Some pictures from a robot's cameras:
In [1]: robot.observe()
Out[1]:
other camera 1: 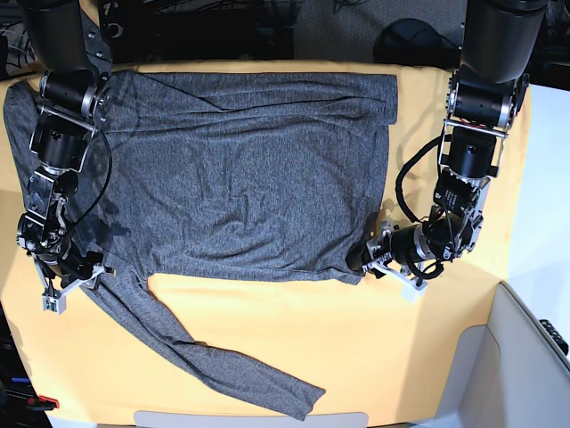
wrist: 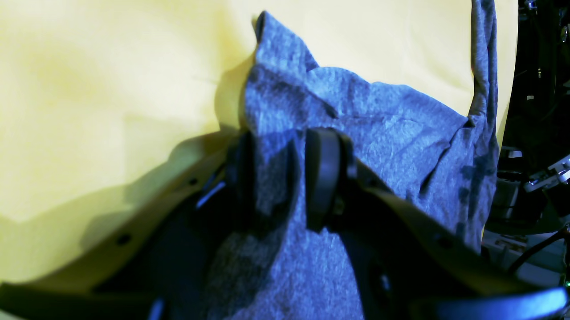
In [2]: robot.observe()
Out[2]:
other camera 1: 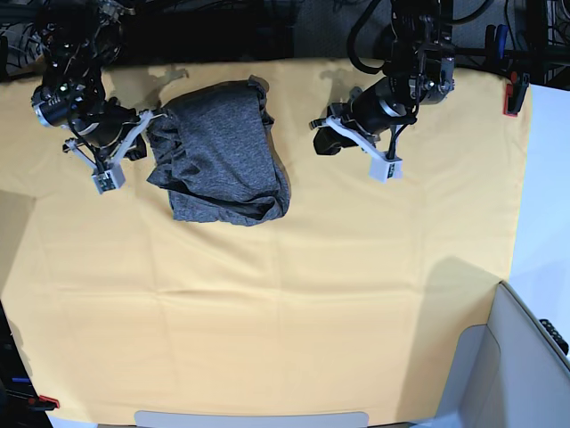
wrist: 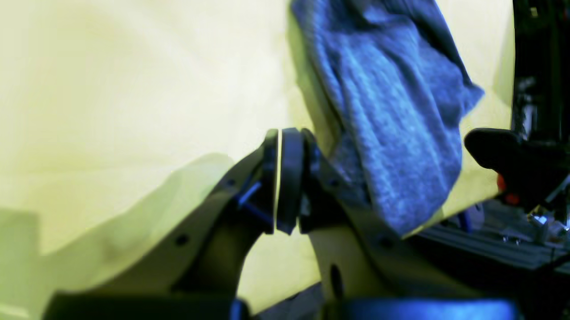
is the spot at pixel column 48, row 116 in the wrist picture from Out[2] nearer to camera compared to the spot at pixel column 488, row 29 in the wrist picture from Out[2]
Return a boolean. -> True
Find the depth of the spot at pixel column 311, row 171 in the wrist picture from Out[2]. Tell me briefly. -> 3.6 inches from the camera.
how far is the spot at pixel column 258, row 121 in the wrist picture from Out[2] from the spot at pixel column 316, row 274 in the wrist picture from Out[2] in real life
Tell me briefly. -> Best guess: 5.5 inches.
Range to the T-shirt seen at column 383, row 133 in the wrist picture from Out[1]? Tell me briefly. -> Around 7.2 inches.
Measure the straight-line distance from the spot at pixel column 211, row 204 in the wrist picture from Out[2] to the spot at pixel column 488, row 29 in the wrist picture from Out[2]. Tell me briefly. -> roughly 22.9 inches
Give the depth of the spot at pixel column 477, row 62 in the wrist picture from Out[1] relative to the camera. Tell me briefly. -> 13.0 inches.
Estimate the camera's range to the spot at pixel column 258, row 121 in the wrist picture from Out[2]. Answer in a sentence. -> It's roughly 6.5 inches from the lens.
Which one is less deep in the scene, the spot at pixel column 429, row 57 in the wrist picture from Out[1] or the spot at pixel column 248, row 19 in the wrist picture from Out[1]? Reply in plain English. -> Going with the spot at pixel column 248, row 19 in the wrist picture from Out[1].
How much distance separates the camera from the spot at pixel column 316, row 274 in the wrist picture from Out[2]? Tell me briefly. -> 8.2 inches, roughly.
